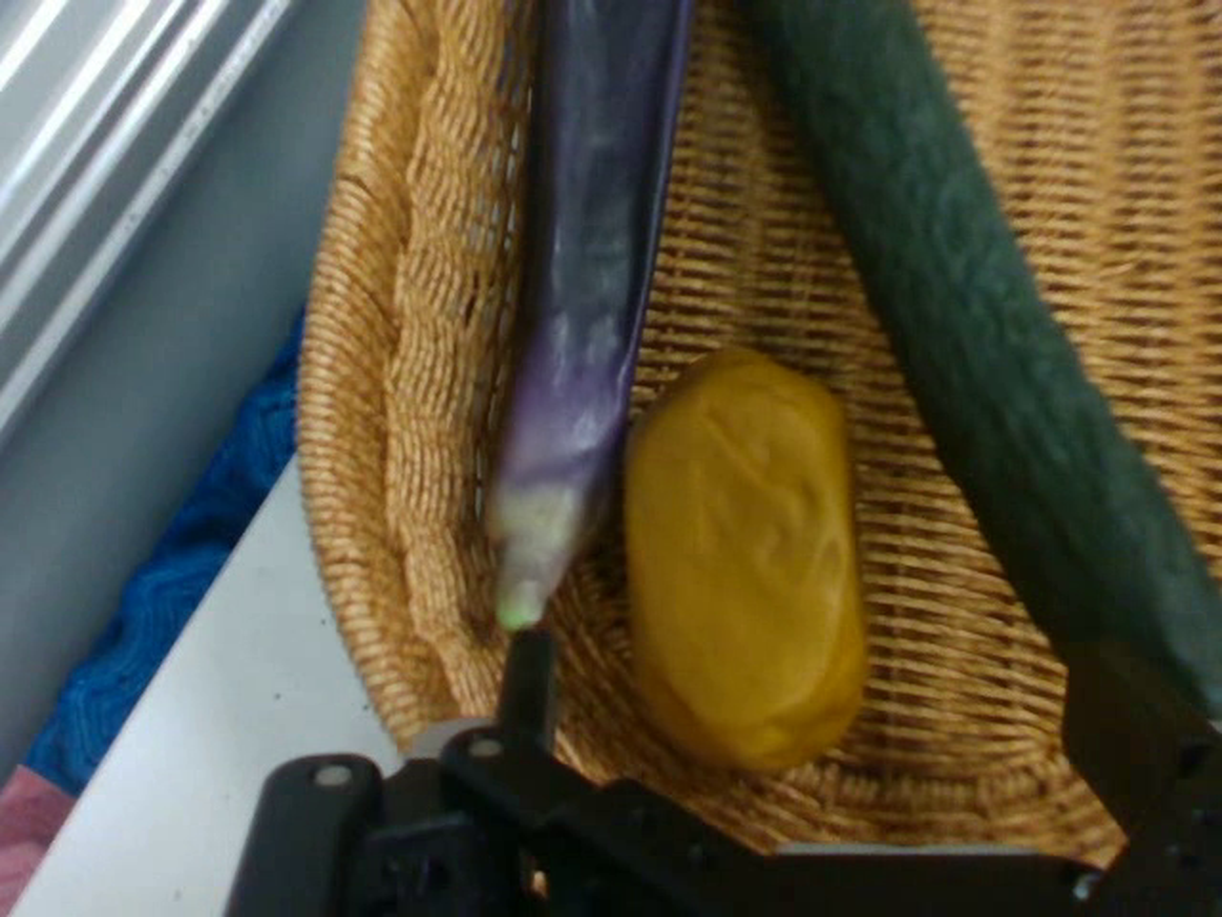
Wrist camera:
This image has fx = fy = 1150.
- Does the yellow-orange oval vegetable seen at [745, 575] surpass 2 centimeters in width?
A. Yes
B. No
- A
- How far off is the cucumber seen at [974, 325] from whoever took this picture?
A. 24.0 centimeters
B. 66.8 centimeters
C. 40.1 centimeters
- A
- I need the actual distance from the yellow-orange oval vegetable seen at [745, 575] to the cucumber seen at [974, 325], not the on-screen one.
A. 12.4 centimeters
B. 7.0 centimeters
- B
